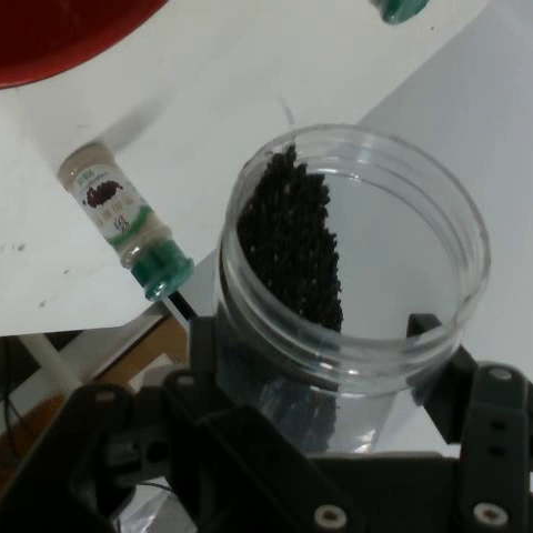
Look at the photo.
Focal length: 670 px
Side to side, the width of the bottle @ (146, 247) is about 3cm.
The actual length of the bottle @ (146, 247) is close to 10cm.
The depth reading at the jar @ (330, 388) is 16cm.
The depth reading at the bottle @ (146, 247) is 40cm.
